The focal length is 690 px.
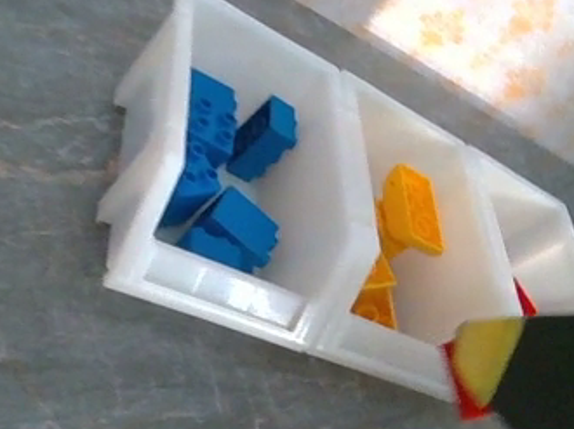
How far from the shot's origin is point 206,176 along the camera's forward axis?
36.4cm

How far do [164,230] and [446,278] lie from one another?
0.195 meters

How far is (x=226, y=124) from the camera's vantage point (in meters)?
0.403

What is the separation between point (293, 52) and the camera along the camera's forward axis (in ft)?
1.392

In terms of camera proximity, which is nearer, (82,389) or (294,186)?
(82,389)

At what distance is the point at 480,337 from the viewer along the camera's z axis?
0.267 metres

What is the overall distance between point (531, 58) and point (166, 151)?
0.593 metres

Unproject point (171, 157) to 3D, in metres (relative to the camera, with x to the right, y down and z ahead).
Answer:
(-0.052, -0.026, 0.306)

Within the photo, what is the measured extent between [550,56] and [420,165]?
0.372 metres

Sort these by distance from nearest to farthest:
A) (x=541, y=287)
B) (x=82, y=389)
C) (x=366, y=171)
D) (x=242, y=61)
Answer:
1. (x=82, y=389)
2. (x=366, y=171)
3. (x=242, y=61)
4. (x=541, y=287)

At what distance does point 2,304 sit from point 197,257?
93mm

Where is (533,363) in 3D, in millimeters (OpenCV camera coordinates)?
(84, 52, 243)

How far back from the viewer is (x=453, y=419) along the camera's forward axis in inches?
18.39

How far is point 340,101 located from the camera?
0.427m

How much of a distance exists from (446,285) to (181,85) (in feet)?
0.748

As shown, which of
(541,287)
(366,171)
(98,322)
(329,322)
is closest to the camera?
(98,322)

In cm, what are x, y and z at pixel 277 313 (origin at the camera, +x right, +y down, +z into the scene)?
(-0.6, 5.1, 35.4)

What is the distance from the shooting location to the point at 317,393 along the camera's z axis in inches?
15.65

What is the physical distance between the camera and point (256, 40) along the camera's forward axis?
0.413 m

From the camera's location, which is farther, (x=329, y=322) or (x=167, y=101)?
(x=329, y=322)

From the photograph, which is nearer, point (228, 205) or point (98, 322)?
point (98, 322)

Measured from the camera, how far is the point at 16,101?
14.40 inches

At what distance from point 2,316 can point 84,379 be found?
4.7 cm
